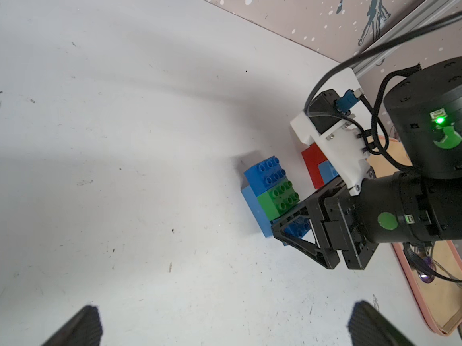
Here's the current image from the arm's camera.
With respect to the gripper, is the blue brick seen at x=265, y=175 located on the left or on the right?
=> The answer is right.
With respect to the gripper, is the green brick seen at x=278, y=200 located on the left or on the right?
=> The answer is right.
5.2 inches forward along the gripper axis — would that still leave it short of the blue brick seen at x=265, y=175? (yes/no)
=> Yes
tcp to the green brick seen at x=278, y=200 along the approach axis, how far
=> Close to 8.1 inches.
